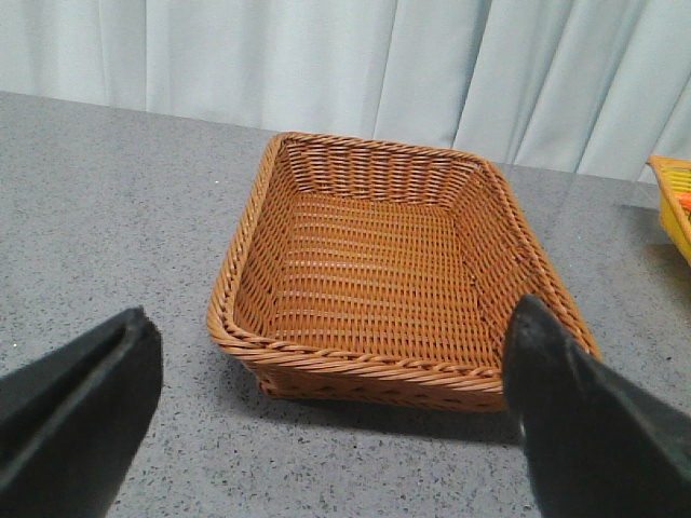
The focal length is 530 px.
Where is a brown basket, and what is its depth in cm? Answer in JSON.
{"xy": [389, 271], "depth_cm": 47.3}
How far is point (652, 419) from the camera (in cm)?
6.9
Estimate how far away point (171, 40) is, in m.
0.688
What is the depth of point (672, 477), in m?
0.063
